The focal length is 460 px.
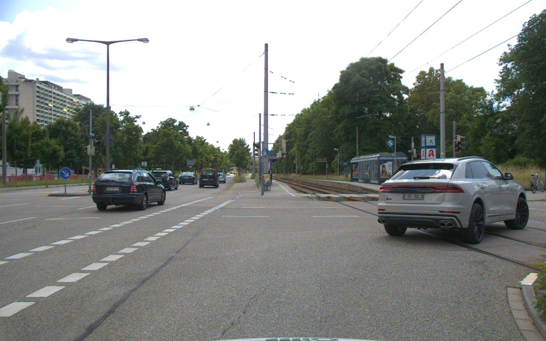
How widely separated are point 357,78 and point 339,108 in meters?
5.89

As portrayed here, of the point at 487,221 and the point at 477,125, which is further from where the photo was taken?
the point at 477,125

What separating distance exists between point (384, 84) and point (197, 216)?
64159mm

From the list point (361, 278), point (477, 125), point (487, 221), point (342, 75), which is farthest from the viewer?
point (342, 75)

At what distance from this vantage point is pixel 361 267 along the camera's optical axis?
693 centimetres

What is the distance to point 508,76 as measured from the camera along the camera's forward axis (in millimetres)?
71317

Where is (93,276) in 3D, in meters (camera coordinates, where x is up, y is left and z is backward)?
(-1.44, 2.55, -6.38)

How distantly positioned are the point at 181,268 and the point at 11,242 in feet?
14.4

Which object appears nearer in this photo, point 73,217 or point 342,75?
point 73,217

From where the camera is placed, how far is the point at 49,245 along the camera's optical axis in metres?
8.81

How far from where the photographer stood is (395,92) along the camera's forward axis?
247 feet

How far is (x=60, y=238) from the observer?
31.7 ft

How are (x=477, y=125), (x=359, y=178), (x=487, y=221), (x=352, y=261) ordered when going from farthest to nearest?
(x=477, y=125) → (x=359, y=178) → (x=487, y=221) → (x=352, y=261)

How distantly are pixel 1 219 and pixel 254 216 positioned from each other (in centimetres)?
736

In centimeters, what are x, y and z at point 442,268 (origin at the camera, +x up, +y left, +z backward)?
(-141, -243, -677)

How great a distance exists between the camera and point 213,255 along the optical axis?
7.95 meters

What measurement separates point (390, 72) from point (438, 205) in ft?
229

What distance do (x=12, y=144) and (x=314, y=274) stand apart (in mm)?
49989

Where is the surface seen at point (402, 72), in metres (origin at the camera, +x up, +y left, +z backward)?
(15.24, -20.86, -76.65)

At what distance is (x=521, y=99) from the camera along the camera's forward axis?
2016 inches

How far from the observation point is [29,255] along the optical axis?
25.9 feet

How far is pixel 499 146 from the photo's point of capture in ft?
246

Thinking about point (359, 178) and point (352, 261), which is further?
point (359, 178)
